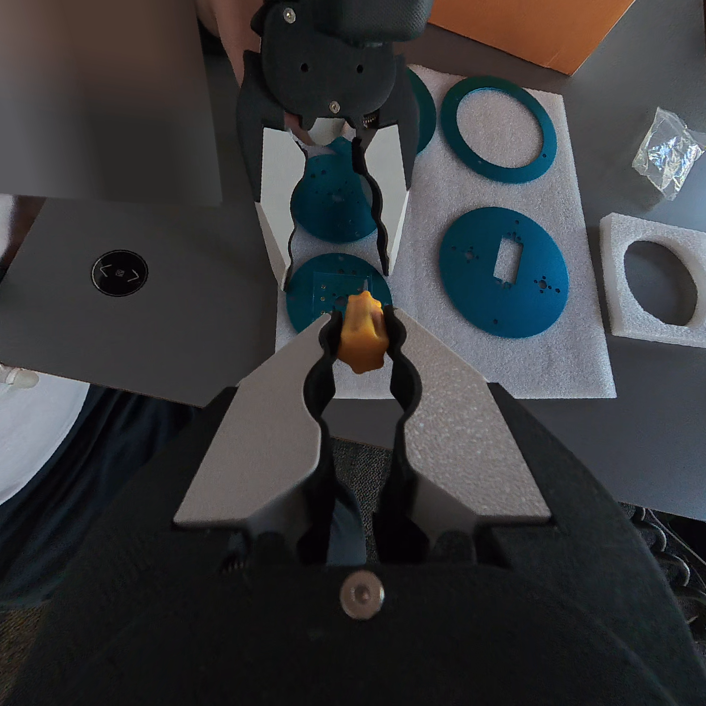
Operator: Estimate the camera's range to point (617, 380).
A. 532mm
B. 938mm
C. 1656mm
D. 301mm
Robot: D
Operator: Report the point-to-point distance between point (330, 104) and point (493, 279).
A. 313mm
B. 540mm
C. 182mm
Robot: C
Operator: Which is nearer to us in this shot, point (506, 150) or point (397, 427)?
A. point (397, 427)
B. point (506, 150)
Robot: A
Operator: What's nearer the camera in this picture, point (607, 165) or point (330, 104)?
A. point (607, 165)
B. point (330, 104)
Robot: B
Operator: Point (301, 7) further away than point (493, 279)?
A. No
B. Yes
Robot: A
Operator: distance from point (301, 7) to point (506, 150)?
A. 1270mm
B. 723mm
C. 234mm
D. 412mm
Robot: C
